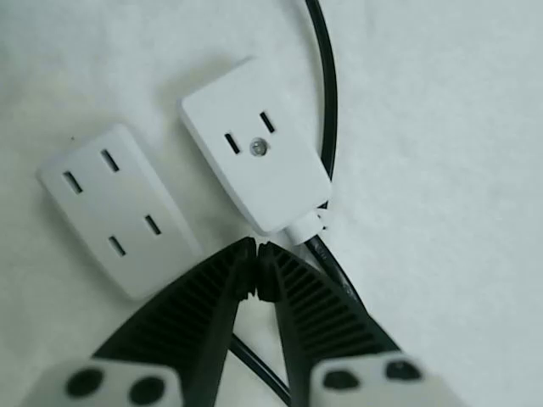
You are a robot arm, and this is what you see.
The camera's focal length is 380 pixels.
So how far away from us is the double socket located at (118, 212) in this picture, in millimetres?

About 135 millimetres.

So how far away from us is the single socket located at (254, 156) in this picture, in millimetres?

About 136 millimetres.

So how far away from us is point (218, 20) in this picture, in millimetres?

About 147 millimetres.

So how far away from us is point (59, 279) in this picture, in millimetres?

About 139 millimetres.

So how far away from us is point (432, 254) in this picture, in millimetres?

About 156 millimetres.

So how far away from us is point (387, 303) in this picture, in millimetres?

About 156 millimetres.

